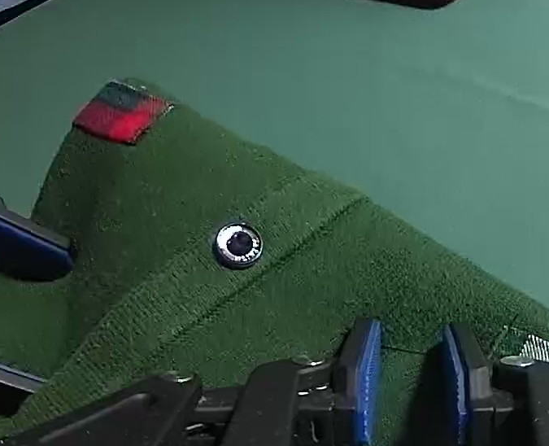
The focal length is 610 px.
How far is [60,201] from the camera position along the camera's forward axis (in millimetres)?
210

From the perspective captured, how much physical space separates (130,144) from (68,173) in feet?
0.096

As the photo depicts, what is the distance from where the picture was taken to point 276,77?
1.099 ft

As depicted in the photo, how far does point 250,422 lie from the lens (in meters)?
0.081

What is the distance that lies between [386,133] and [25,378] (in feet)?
0.645

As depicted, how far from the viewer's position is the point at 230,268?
6.18 inches

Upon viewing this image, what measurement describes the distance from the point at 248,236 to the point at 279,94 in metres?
0.176

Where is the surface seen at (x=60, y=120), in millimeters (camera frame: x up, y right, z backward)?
(56, -126, -332)

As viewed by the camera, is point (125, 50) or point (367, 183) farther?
point (125, 50)

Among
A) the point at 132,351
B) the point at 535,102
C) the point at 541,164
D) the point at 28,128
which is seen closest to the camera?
the point at 132,351

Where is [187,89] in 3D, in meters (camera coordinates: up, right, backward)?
(0.074, -0.051, -0.337)

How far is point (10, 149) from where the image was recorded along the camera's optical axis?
0.318 meters

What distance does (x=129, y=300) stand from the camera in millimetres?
153

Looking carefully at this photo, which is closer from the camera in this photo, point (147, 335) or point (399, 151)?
point (147, 335)

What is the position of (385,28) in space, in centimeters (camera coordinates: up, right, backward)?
(12.3, 6.7, -36.6)

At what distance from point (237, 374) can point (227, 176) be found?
62mm

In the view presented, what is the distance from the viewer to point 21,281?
197mm

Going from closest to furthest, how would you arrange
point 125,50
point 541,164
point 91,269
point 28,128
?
point 91,269 → point 541,164 → point 28,128 → point 125,50

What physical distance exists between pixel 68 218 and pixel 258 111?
0.135 m

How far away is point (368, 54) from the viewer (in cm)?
34.4

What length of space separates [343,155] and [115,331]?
15.6 cm

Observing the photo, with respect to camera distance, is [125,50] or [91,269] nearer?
[91,269]

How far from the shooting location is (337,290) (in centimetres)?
15.2
